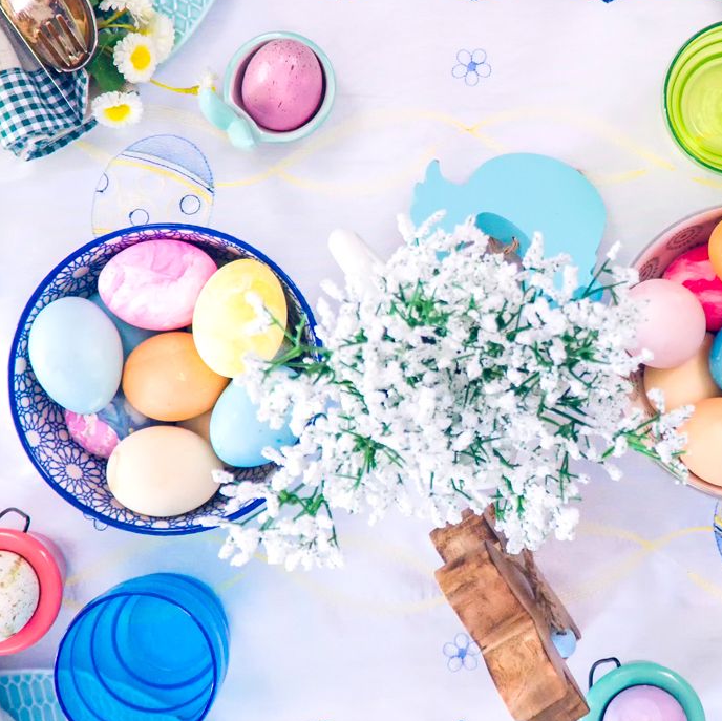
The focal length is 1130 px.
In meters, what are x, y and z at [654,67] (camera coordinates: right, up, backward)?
(0.26, 0.26, -1.00)

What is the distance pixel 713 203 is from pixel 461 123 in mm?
237

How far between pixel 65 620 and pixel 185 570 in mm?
119

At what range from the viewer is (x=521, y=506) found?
0.71 metres

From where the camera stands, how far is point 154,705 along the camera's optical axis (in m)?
1.01

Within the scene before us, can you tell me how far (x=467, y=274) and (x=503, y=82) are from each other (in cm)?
39

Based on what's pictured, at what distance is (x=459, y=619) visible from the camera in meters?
0.97

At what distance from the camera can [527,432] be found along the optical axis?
67cm

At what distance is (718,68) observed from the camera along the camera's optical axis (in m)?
0.99

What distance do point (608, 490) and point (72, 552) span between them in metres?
0.49

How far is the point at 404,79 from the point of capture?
103 cm

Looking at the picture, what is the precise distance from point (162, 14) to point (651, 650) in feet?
2.34

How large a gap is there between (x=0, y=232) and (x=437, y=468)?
567 mm

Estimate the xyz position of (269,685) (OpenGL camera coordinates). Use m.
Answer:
(-0.08, -0.30, -1.03)

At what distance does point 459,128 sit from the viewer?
40.1 inches

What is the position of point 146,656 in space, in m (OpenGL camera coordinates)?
(-0.19, -0.26, -1.02)

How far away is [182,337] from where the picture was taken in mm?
956

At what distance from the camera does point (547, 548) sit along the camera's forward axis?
101 cm
